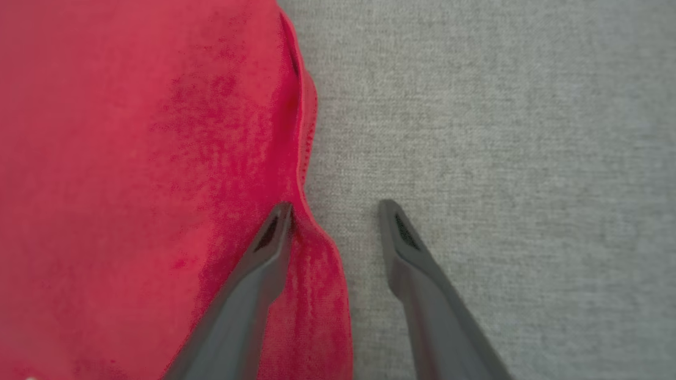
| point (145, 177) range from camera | 0.104 metres. |
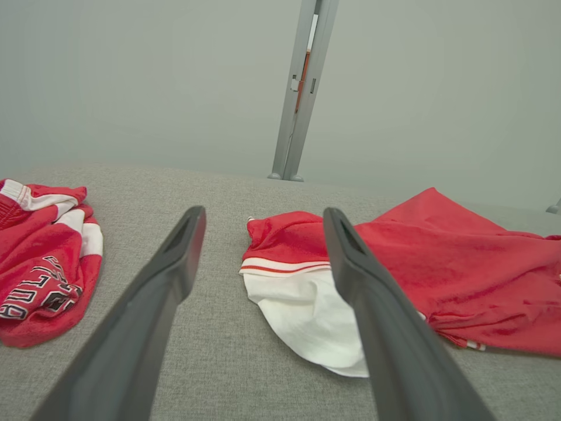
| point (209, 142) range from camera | 0.732 metres. |
